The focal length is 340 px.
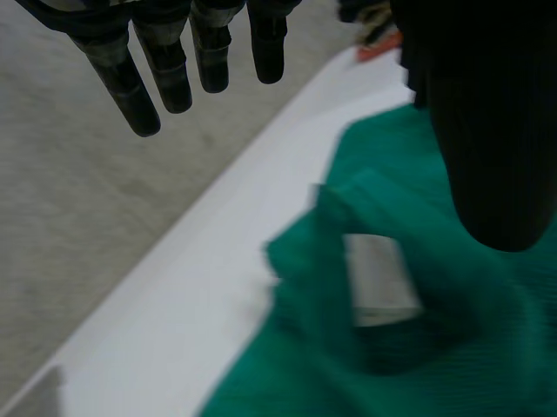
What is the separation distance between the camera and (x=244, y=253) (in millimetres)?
375

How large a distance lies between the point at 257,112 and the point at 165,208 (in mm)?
307

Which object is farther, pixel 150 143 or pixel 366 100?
pixel 150 143

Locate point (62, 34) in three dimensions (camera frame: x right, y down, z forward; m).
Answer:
(-0.375, -0.307, 0.585)

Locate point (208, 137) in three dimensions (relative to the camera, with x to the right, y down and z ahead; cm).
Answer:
(-15.2, -15.8, 73.1)

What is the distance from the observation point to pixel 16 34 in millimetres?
550

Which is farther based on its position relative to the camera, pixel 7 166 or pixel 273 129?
pixel 273 129

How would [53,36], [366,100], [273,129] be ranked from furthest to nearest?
[273,129] → [53,36] → [366,100]

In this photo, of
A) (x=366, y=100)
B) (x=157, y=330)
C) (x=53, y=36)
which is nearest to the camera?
(x=157, y=330)

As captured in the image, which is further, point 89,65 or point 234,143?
point 234,143

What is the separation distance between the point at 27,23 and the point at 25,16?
0.45 inches

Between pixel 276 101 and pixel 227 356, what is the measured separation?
68.0cm

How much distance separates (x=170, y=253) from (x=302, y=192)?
0.280 m

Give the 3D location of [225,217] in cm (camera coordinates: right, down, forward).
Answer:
(-7.9, 0.9, 50.3)

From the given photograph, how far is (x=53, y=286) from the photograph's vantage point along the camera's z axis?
577 mm

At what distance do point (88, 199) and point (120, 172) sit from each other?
0.243 ft

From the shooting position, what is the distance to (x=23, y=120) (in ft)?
1.819

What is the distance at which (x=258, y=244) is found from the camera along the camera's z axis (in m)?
0.368

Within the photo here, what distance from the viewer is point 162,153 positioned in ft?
2.224

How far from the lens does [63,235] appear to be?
1.922 feet

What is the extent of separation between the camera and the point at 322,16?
907 mm

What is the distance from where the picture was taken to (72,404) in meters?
0.374

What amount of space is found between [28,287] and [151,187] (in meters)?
0.262
